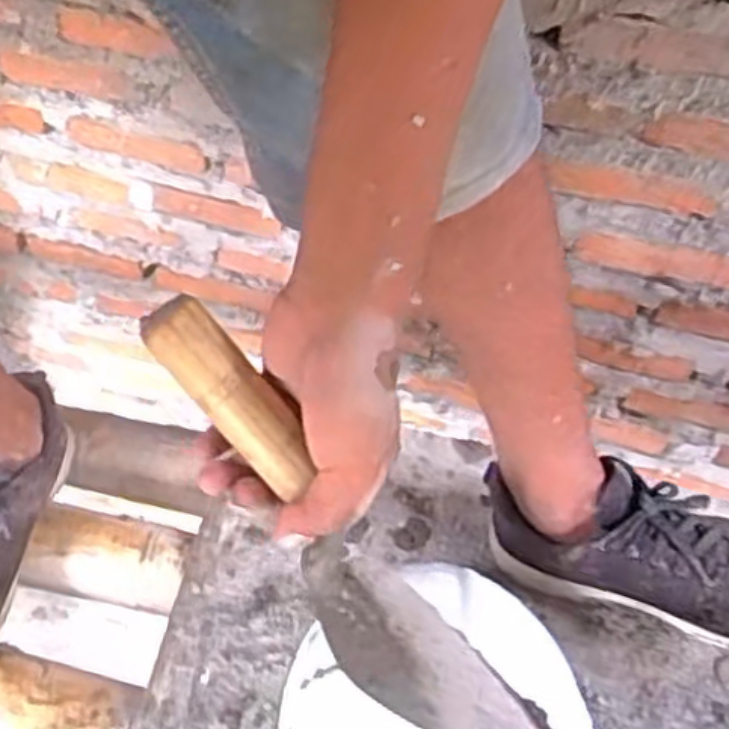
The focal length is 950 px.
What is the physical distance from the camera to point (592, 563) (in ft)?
2.374

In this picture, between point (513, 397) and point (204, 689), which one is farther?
point (204, 689)

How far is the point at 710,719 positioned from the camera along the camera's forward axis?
2.593 feet

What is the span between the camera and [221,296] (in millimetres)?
1141

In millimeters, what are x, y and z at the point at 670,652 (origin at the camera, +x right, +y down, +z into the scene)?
(239, 227, 824)

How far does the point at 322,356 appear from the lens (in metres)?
0.417

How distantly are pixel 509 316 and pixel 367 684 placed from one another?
0.859 feet

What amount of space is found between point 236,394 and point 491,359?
0.248m

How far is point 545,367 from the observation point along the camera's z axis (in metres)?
0.657

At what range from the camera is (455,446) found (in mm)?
905

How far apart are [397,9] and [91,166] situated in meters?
0.730

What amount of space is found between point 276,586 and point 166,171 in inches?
18.20

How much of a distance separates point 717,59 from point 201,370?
1.766 feet

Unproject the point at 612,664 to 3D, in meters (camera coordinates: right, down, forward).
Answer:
(0.189, 0.234, 0.808)

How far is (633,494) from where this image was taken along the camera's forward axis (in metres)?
0.736

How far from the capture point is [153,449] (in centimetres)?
90.5

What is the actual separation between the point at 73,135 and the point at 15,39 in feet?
0.400

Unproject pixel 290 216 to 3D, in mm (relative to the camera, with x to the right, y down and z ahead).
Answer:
(-45, -87, 547)

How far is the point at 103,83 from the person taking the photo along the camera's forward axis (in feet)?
3.031

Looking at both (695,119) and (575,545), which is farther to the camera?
(695,119)
